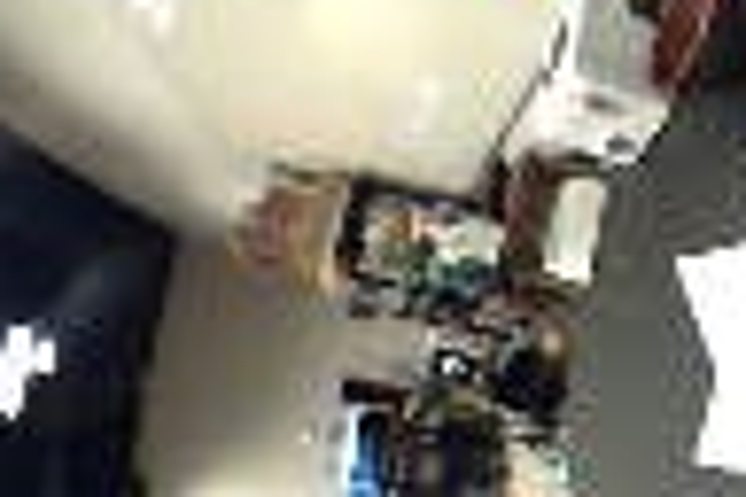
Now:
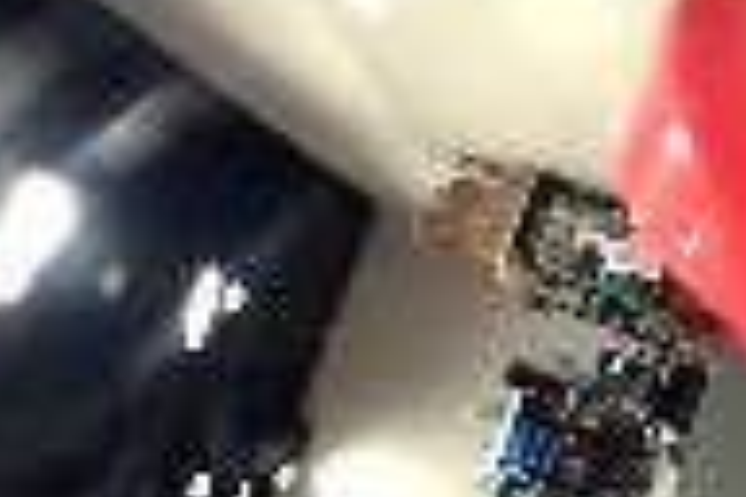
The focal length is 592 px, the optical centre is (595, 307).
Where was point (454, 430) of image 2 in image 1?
[288, 466]
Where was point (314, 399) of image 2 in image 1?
[143, 454]
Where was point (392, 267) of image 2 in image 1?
[200, 303]
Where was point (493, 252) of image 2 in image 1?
[316, 262]
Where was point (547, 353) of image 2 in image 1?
[378, 362]
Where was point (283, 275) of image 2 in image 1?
[95, 325]
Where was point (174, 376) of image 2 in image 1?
out of view
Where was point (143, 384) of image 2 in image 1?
out of view
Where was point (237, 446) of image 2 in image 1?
out of view
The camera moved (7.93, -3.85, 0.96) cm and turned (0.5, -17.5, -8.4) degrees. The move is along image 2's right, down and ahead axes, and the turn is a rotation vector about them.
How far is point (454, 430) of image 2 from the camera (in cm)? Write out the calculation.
In image 1: (288, 466)
Lens distortion: too large to triangulate
Depth ≈ 579.8 cm
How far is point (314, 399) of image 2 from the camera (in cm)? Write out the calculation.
In image 1: (143, 454)
Lens distortion: too large to triangulate
Depth ≈ 589.4 cm
